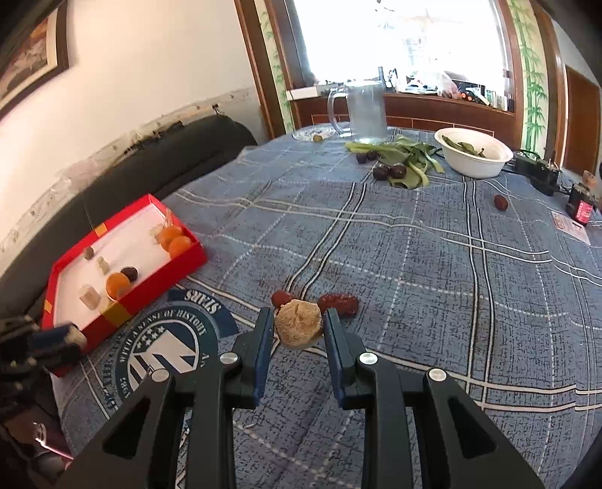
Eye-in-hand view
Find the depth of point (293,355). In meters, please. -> 0.15 meters.
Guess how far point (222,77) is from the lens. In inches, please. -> 46 inches.
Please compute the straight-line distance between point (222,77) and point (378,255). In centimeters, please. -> 165 centimeters.
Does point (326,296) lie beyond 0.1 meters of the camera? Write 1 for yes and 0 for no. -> 1
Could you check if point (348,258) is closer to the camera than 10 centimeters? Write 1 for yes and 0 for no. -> 0
